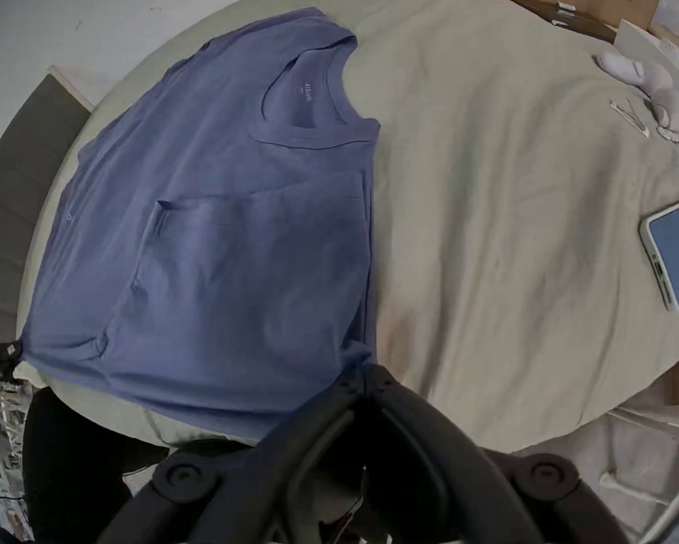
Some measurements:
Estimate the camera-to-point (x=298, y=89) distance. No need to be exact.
19 cm, roughly.
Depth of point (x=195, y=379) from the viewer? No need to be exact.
Depth: 14 cm.
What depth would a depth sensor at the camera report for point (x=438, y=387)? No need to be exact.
Somewhere near 12 cm.
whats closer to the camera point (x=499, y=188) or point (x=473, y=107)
Pretty sure it's point (x=499, y=188).
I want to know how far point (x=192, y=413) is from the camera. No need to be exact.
Approximately 14 cm.
